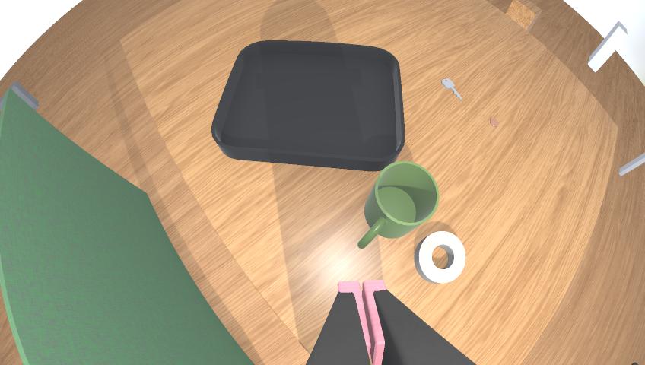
* **the coin at (x=494, y=122) camera distance:** 40.7 centimeters
* **estimated depth of the spot at pixel (x=490, y=122):** 40.7 centimeters
* **the tray at (x=312, y=106) depth value:** 41.1 centimeters
* **nearer item, the spot at pixel (x=153, y=204) vs the mug at (x=400, y=201):** the mug at (x=400, y=201)
* **sensor-to-key at (x=450, y=85) distance:** 43.3 centimeters
* **the spot at pixel (x=454, y=332) camera distance:** 29.0 centimeters
